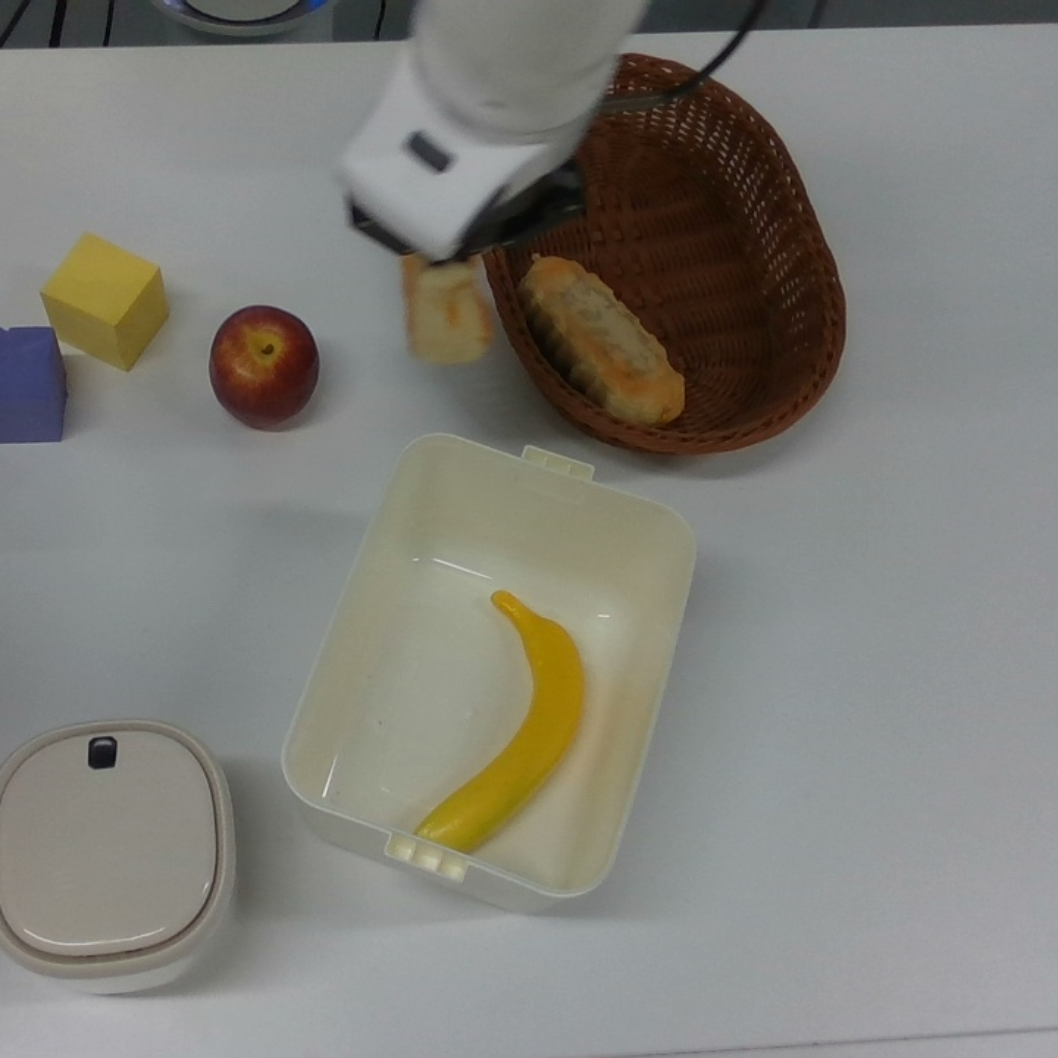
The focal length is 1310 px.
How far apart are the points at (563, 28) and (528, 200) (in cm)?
16.3
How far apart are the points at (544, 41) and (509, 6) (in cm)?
2.1
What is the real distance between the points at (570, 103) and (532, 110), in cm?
1.7
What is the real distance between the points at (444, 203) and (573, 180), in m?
0.164
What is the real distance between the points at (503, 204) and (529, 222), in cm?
8.7
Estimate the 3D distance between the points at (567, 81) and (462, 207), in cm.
6.8
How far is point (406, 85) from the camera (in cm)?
56.3
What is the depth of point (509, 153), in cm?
55.8
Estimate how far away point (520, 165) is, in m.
0.565
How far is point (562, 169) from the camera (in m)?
0.700
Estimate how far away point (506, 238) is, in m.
0.731
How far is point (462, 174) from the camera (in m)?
0.560
